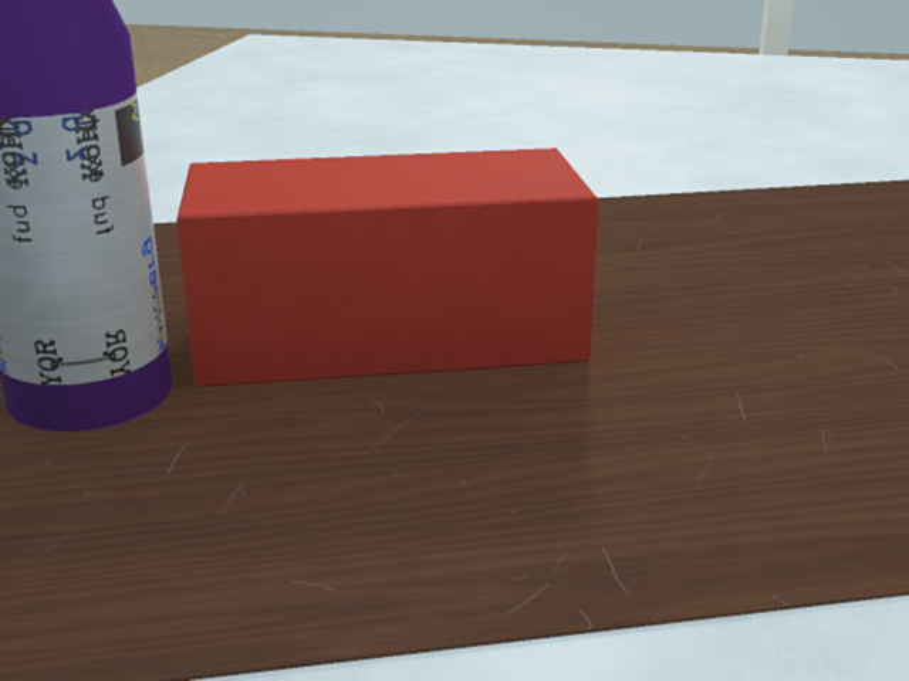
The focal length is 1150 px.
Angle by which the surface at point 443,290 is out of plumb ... 0 deg
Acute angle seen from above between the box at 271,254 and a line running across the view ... 8 deg
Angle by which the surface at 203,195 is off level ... 0 deg
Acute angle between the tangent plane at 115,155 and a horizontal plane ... 90 deg
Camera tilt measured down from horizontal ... 25 deg
